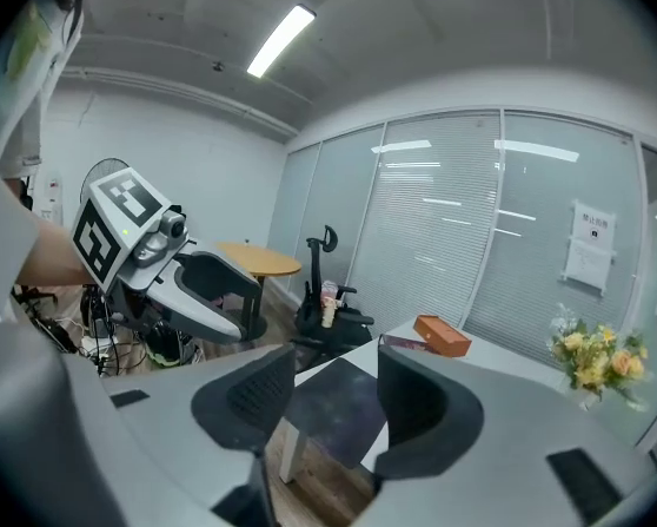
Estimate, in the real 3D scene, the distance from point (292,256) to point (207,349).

around 66.8 in

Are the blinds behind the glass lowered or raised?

The blinds are lowered.

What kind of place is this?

It looks like an office or workroom with glass partition walls.

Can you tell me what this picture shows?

A wide-angle view from a gripper shows an office with a white desk, an orange-brown box, a vase of flowers, a black chair, a round wooden table and a device carrying black-and-white square markers.

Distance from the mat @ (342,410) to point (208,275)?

around 14.9 in

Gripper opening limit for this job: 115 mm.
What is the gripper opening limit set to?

115 mm

